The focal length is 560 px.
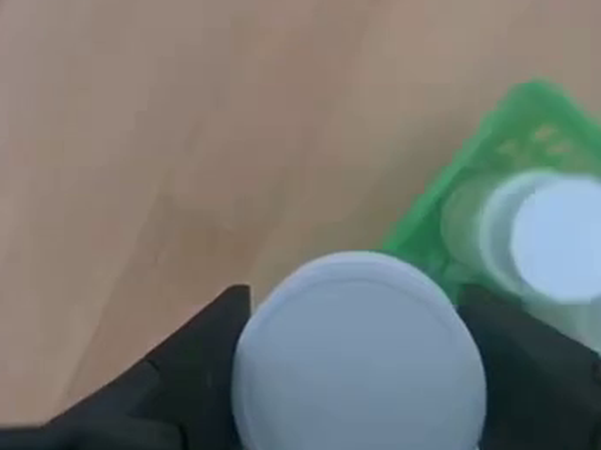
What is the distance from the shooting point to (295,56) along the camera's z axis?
230 mm

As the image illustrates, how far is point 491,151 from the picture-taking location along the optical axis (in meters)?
0.184

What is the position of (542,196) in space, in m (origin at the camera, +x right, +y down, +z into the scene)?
(0.069, -0.008, 0.160)

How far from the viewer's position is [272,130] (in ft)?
0.760

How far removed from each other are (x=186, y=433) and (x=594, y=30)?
9.33 inches

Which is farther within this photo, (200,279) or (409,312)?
(200,279)

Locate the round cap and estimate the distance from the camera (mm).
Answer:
(359, 383), 81 mm

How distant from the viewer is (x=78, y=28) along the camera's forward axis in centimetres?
22.9

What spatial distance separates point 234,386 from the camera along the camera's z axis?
0.273 feet

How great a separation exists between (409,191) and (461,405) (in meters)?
0.160

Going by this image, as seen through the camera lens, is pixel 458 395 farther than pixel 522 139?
No

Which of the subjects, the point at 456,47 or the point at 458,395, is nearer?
the point at 458,395

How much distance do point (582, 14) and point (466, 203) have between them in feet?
0.357

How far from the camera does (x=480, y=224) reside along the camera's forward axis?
173 millimetres

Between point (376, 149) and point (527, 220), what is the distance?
0.085 metres

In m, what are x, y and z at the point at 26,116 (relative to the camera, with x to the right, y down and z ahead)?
(-0.115, -0.046, 0.231)

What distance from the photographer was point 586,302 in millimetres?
171

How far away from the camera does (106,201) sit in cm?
23.3
